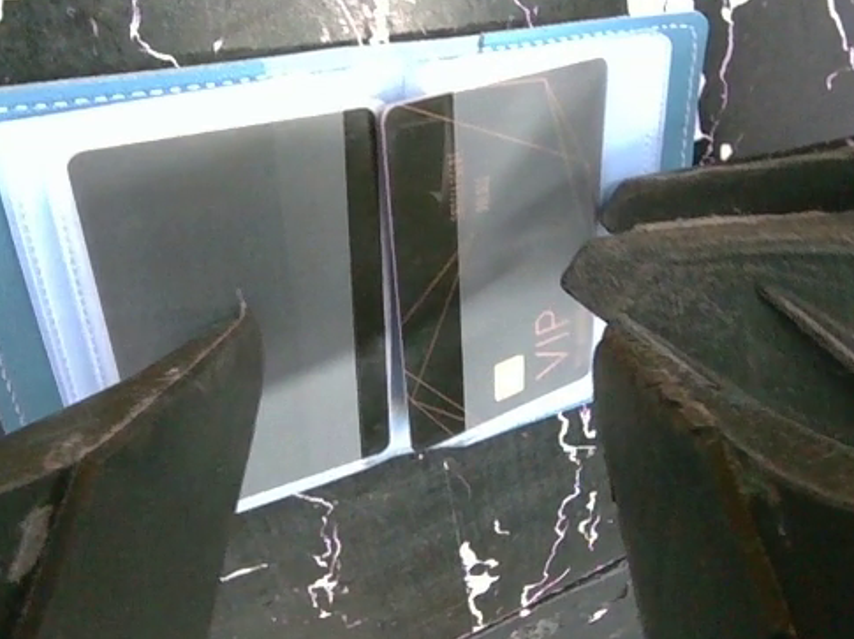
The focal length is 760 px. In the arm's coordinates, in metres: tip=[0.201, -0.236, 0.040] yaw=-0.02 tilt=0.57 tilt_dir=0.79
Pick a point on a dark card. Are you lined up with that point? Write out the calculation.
Dark card: pixel (492, 146)
Spot straight below the gripper: (396, 299)
Error right in the picture ≈ 0.021 m
Error up in the picture ≈ 0.030 m
Picture right, in the arm's axes = (cos(yaw), sin(yaw)) = (cos(-0.02), sin(-0.02)) = (1.000, -0.020)
Picture up, in the arm's axes = (-sin(yaw), cos(yaw)) = (0.020, 1.000)
Move = error right * picture right + error up * picture up = 0.021 * (1.000, -0.020) + 0.030 * (0.020, 1.000) = (0.022, 0.030) m
Target = tip + move = (0.201, -0.236) + (0.022, 0.030) = (0.223, -0.206) m
Distance to move = sqrt(0.022^2 + 0.030^2) = 0.037 m
Lined up (within 0.02 m)? 0.037 >= 0.02, so no
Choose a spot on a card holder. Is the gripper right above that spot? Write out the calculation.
Card holder: pixel (4, 145)
Spot straight below the gripper: (396, 299)
Error right in the picture ≈ -0.065 m
Error up in the picture ≈ 0.042 m
Picture right, in the arm's axes = (cos(yaw), sin(yaw)) = (cos(-0.02), sin(-0.02)) = (1.000, -0.020)
Picture up, in the arm's axes = (-sin(yaw), cos(yaw)) = (0.020, 1.000)
Move = error right * picture right + error up * picture up = -0.065 * (1.000, -0.020) + 0.042 * (0.020, 1.000) = (-0.064, 0.043) m
Target = tip + move = (0.201, -0.236) + (-0.064, 0.043) = (0.137, -0.193) m
Distance to move = sqrt((-0.064)^2 + 0.043^2) = 0.077 m
Lined up (within 0.02 m)? 0.077 >= 0.02, so no
